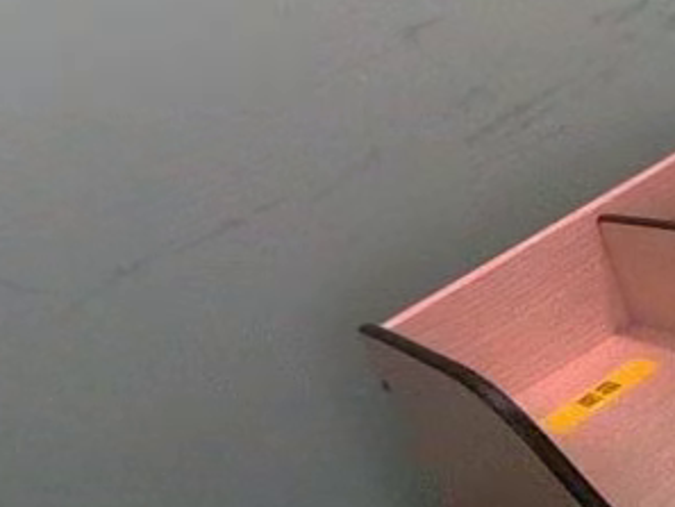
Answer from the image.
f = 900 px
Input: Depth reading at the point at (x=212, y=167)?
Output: About 392 mm
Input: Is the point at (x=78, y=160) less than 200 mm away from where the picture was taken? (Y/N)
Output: N
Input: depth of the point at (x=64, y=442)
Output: About 395 mm
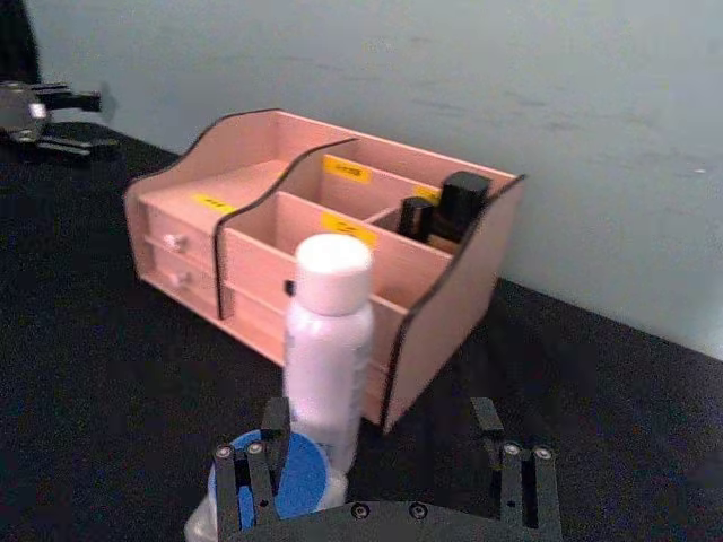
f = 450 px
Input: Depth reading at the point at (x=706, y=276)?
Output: About 397 mm
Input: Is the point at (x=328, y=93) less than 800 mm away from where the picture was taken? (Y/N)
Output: Y
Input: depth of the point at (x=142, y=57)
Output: About 706 mm
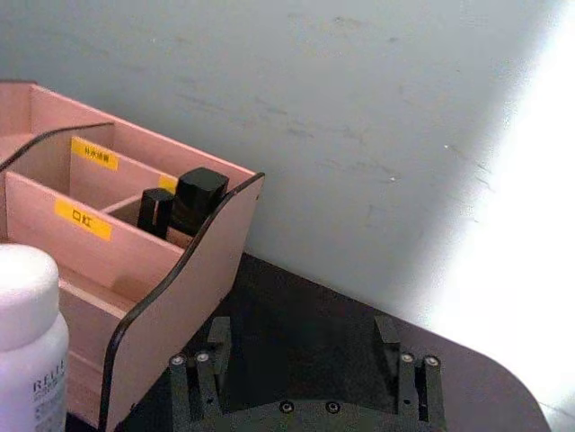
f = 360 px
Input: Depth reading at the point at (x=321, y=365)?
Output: About 325 mm
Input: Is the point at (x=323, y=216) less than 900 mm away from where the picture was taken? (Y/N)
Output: Y
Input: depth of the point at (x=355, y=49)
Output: About 357 mm
